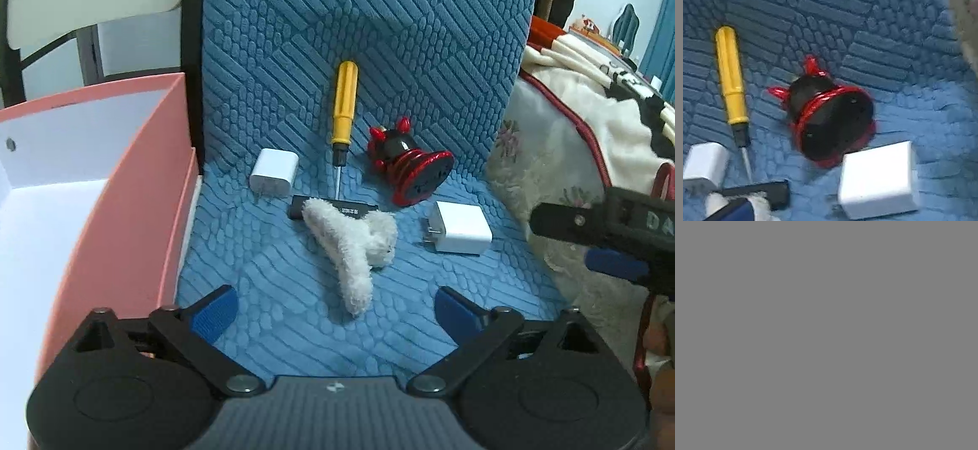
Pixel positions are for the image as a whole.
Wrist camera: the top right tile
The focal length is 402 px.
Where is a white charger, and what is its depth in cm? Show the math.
Pixel: (877, 188)
Endpoints: (839, 188), (917, 174)
Apparent size = √((917 − 839)² + (188 − 174)²) = 79 px
Real size ≈ 5.9 cm
Distance from the camera = focal length × real size ÷ apparent size = 402 × 5.9 ÷ 79 = 30.0 cm
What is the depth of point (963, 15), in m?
0.37
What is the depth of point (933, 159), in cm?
33.1
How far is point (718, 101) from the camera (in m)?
0.39
